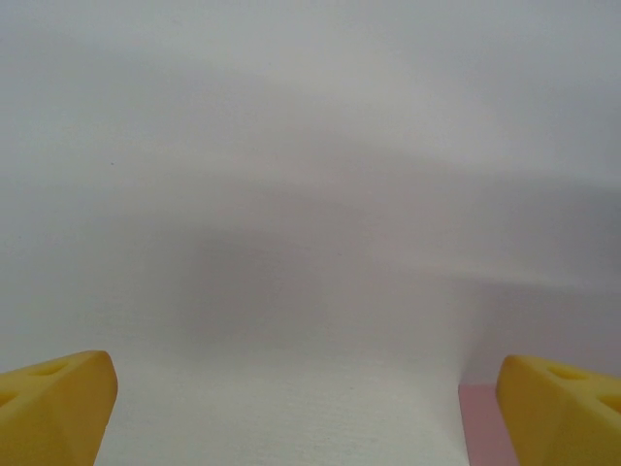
<question>Determine the left-right offset of the pink box at pixel x=480, y=426 from the fingertips. Tell me briefly.</question>
<answer>8.9 cm to the right.</answer>
<question>Up or down, and how much, to bring the fingers in line with the pink box at pixel x=480, y=426 in the wrist camera picture? Tell me briefly.</question>
<answer>Just 10.9 cm down.</answer>
